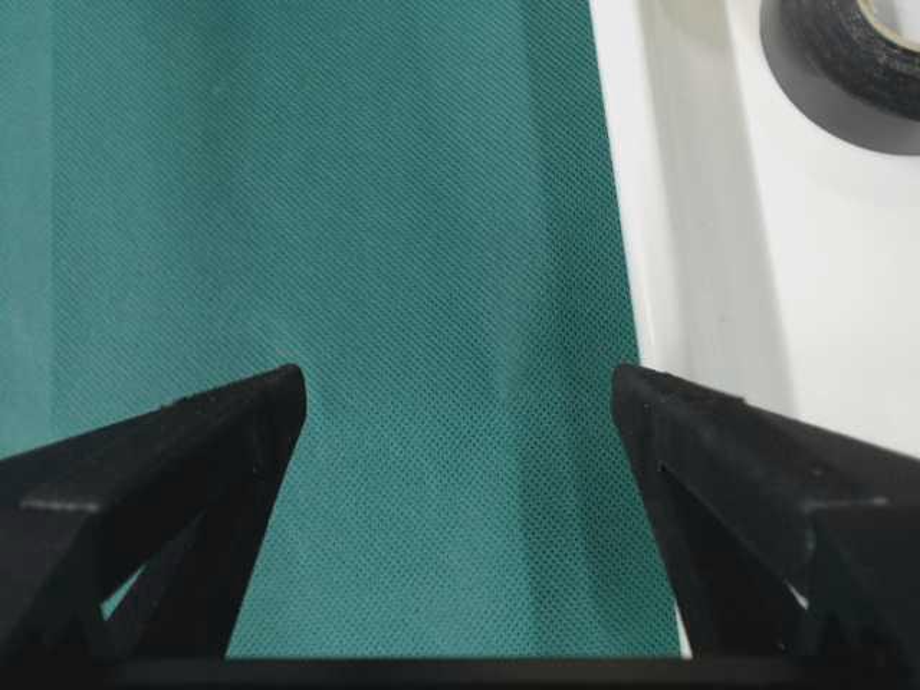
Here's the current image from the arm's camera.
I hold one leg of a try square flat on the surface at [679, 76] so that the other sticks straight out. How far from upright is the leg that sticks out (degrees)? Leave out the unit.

1

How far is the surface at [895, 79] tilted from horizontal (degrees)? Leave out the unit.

4

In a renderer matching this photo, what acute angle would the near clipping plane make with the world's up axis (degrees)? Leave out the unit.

79

